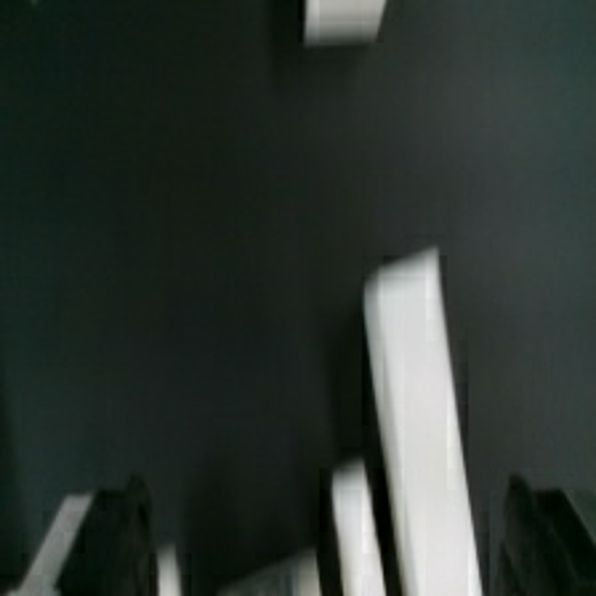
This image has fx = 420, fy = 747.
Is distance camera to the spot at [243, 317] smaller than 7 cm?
no
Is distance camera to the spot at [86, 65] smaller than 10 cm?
no
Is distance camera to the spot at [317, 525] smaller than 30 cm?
yes
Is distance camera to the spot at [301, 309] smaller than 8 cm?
no
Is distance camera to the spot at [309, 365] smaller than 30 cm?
yes
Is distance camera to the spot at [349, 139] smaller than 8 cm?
no
